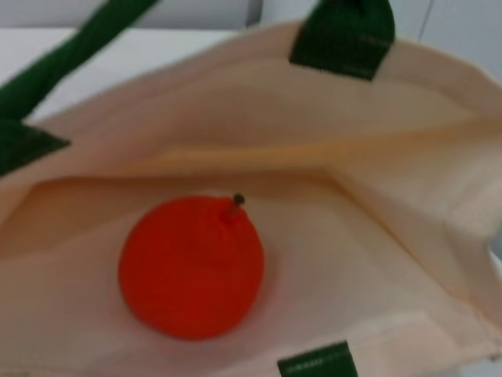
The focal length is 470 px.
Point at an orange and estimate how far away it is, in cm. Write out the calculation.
Position in the image: (190, 267)
Opposite edges: (118, 267), (263, 267)
Size in pixels = 263 - 118 = 145 px
True size ≈ 8.5 cm
Depth = focal length · true size / size in pixels = 470 · 8.5 / 145 = 27.6 cm
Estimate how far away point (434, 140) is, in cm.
27.6
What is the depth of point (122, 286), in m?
0.27
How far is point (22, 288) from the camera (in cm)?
28.4
